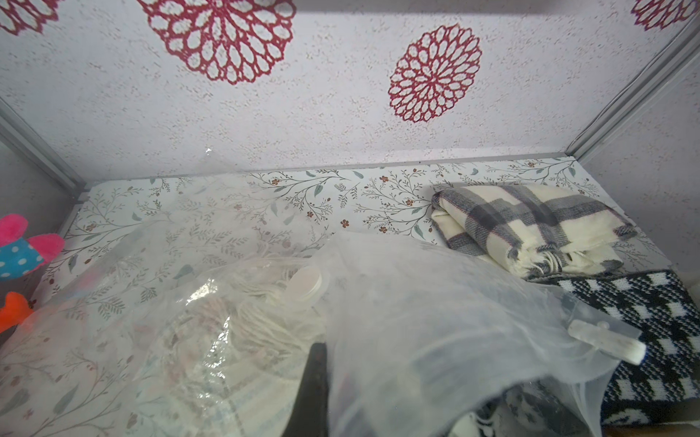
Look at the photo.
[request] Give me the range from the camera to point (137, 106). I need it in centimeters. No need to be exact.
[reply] 41
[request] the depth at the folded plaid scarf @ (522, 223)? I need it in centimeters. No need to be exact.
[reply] 38
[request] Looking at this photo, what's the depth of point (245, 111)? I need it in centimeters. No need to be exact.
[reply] 45
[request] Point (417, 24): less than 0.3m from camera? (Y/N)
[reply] N
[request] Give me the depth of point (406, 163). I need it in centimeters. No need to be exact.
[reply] 56
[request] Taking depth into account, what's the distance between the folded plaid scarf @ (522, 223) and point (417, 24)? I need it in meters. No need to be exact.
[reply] 0.34
